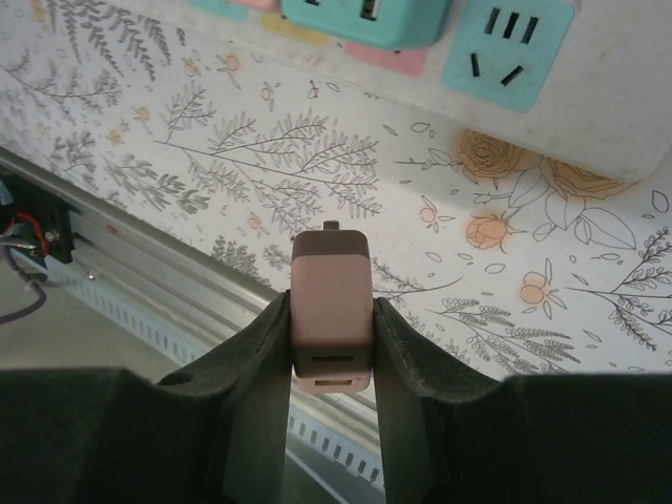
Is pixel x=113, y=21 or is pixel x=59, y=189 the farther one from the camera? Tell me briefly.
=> The farther one is pixel x=59, y=189.
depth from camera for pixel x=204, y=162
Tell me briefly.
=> It's about 0.271 metres away.
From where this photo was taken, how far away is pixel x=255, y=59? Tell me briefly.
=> Its depth is about 0.221 metres.
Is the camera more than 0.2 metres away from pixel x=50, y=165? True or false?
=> true
